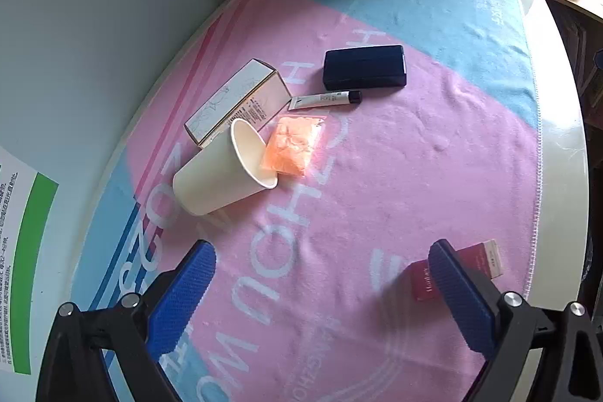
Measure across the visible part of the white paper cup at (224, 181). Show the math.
Physical span: about 5.4 cm
Endpoints: (209, 143), (233, 202)
Apparent span = sqrt((233 - 209)^2 + (202 - 143)^2) = 64 px
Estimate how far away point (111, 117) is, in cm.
36.0
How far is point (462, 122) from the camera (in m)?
0.228
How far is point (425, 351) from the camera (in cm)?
16.0
